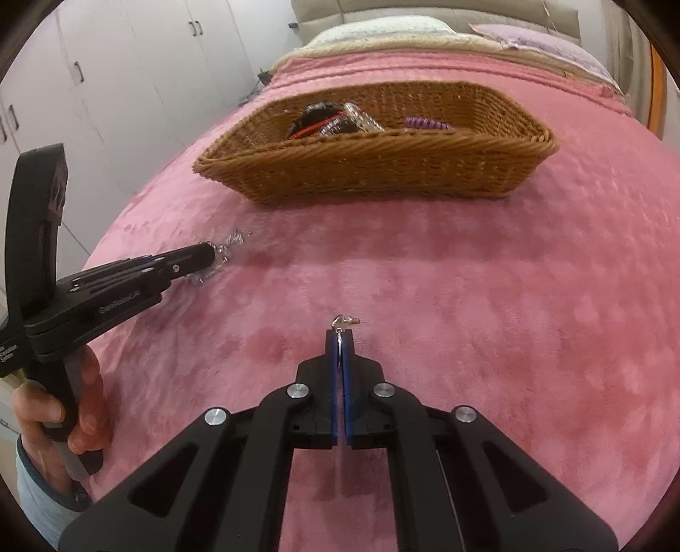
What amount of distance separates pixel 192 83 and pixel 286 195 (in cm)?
151.3

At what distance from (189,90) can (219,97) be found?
26.4cm

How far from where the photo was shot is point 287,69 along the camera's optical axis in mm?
820

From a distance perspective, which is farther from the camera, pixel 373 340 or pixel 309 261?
pixel 309 261

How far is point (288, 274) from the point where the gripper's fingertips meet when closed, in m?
0.062

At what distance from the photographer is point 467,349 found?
0.112 m

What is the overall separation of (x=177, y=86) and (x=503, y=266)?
159.4cm

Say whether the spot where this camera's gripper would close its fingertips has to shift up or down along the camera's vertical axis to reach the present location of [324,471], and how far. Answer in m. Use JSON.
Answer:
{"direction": "down", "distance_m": 0.048}

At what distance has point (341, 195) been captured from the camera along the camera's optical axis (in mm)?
205

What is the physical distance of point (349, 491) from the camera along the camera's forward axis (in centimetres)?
8.3

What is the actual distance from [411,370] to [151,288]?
0.139 metres

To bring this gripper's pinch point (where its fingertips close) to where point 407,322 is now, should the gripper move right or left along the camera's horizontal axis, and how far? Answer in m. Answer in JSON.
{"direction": "right", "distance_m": 0.034}

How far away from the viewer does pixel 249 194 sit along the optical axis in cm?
21.1

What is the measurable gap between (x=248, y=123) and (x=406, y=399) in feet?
0.957

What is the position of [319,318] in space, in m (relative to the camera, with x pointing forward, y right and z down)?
(0.141, -0.010, 0.023)

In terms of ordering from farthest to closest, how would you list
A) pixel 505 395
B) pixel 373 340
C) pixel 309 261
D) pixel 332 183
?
pixel 332 183, pixel 309 261, pixel 373 340, pixel 505 395

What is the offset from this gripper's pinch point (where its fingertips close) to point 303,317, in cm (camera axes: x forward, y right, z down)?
(1.4, -2.1, -1.4)

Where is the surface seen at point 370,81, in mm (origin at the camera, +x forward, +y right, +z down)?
(536, 82, -504)

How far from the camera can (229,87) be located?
4.247 ft

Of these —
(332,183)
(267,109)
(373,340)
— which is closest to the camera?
(373,340)

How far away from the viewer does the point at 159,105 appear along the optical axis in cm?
85.7

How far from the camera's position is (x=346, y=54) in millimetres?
772

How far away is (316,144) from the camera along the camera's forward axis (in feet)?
0.477

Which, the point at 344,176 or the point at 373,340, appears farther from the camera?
the point at 344,176

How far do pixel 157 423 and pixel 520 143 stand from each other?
0.912 ft

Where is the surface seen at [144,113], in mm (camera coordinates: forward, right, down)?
(793, -912, -767)

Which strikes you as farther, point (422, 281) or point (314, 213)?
point (314, 213)
